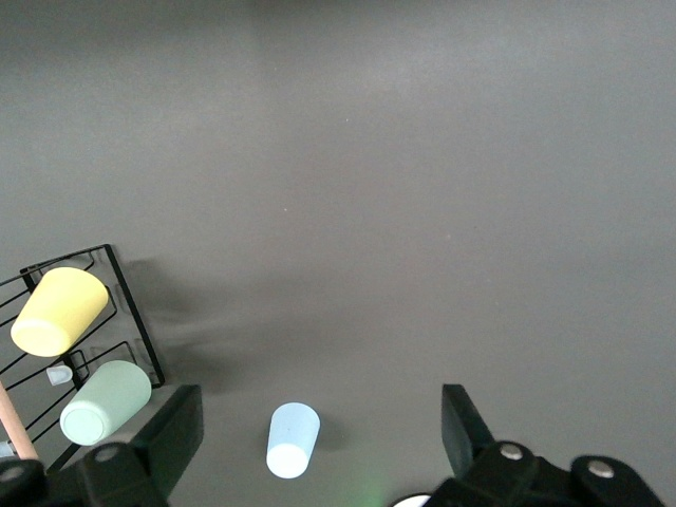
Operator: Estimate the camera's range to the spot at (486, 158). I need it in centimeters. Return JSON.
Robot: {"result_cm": 52.3}
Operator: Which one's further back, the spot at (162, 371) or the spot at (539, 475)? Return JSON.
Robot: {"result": "spot at (162, 371)"}
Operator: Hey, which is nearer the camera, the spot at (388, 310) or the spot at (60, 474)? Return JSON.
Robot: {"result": "spot at (60, 474)"}
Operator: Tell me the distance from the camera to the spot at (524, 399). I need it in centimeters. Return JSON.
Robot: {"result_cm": 61.5}
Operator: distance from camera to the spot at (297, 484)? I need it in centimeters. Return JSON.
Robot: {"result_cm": 66.6}
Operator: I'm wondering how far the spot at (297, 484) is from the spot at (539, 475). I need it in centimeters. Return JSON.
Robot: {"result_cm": 66.3}
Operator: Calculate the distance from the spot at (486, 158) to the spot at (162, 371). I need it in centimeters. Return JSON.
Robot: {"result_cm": 55.4}
